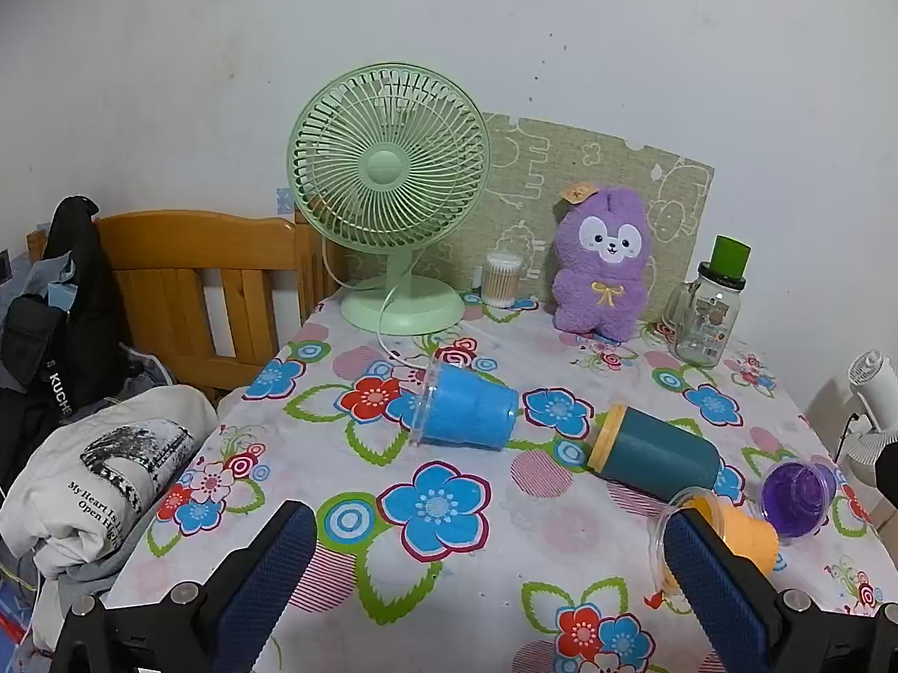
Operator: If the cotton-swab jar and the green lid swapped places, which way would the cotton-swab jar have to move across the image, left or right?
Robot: Right.
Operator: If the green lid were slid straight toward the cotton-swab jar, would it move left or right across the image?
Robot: Left.
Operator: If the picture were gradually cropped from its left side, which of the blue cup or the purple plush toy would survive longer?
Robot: The purple plush toy.
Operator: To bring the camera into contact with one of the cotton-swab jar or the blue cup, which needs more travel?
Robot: The cotton-swab jar.
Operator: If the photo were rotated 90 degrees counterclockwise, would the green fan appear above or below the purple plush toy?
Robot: Below.
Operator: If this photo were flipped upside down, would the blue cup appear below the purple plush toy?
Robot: No.
